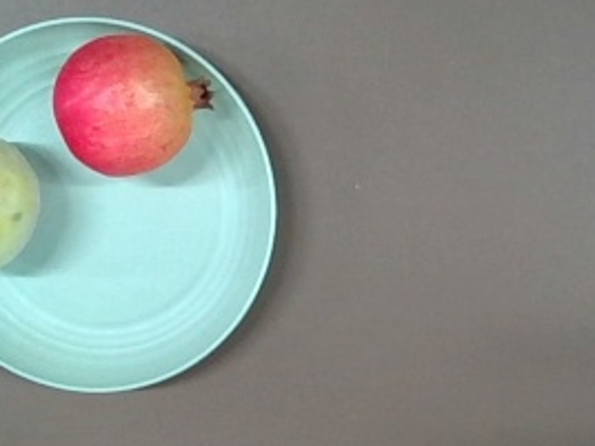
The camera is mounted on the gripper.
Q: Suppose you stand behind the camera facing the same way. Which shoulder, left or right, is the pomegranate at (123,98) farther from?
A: Right.
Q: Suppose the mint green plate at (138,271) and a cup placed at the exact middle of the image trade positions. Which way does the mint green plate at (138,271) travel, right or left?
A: Right.
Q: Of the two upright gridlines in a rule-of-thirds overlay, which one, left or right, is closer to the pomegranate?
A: Left.
